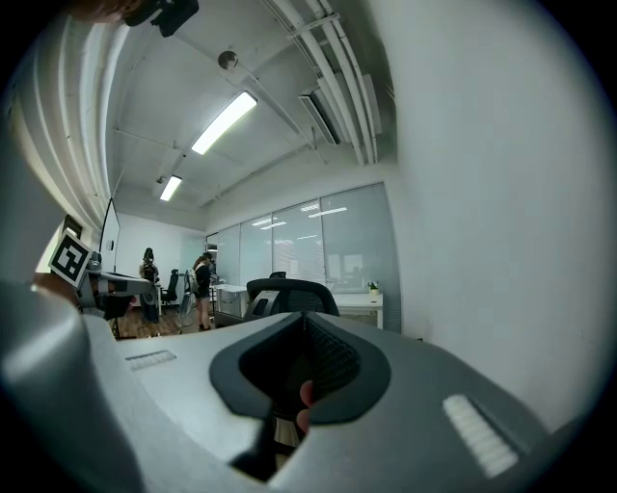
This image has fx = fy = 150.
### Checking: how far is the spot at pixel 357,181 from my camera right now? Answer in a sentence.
Measured from the camera, the spot at pixel 357,181 is 2.11 m away.

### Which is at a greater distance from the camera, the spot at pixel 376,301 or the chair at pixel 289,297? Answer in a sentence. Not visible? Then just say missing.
In this photo, of the spot at pixel 376,301 and the chair at pixel 289,297, the more distant one is the spot at pixel 376,301.

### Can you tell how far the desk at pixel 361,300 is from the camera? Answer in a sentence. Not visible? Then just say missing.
The depth of the desk at pixel 361,300 is 1.51 m.

